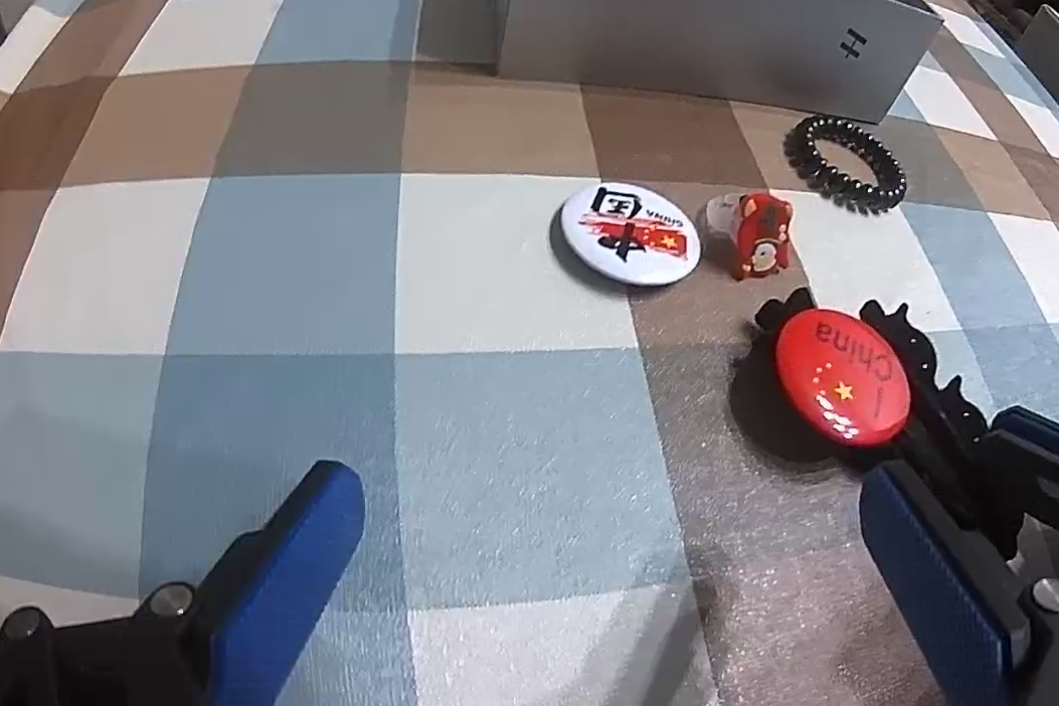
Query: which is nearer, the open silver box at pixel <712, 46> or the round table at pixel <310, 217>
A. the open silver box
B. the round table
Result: B
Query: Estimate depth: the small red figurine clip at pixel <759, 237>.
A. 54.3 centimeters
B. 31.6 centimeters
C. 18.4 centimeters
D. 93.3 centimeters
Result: C
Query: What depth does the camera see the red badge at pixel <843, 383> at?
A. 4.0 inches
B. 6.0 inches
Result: B
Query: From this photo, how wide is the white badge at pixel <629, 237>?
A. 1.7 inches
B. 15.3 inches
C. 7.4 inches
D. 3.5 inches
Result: A
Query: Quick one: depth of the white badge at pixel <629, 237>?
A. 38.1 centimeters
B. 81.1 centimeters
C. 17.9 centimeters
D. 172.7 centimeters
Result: C
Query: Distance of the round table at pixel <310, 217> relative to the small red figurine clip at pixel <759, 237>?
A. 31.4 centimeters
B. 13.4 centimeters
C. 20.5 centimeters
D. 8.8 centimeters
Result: B
